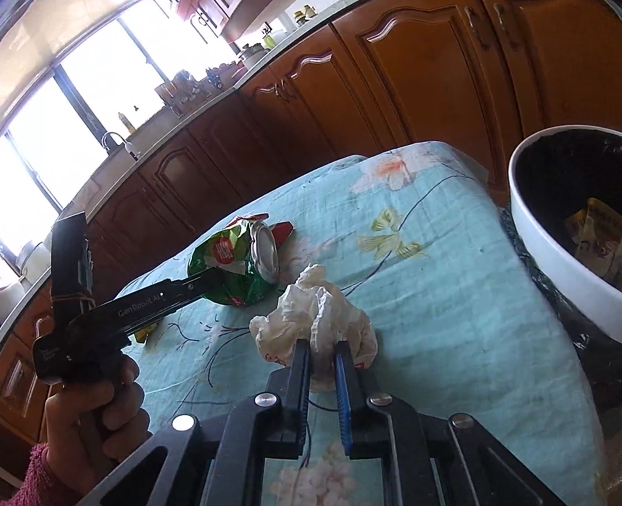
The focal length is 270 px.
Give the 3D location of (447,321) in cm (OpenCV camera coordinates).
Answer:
(7.3, 3.5, 12.8)

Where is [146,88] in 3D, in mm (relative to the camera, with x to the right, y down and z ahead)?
(-1219, -1258, 1463)

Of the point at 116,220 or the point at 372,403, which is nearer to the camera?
the point at 372,403

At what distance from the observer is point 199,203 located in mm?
1446

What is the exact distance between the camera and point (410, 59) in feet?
1.823

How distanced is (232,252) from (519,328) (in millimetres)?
216

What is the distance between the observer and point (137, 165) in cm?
119.7

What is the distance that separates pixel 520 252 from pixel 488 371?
0.248 feet

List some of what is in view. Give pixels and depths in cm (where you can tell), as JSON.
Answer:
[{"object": "yellow wrapper", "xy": [144, 335]}, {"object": "crumpled tissue", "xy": [313, 315], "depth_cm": 12.5}, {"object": "bin", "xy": [576, 284]}]

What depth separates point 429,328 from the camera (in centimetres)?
13.2

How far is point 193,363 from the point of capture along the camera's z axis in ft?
0.736

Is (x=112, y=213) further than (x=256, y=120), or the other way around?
(x=256, y=120)

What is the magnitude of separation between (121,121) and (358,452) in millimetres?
2191

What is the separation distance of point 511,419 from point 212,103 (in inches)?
65.48

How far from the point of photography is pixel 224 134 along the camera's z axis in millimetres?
1391

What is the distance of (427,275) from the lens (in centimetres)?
15.6

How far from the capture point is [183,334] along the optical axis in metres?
0.270

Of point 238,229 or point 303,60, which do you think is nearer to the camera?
point 238,229
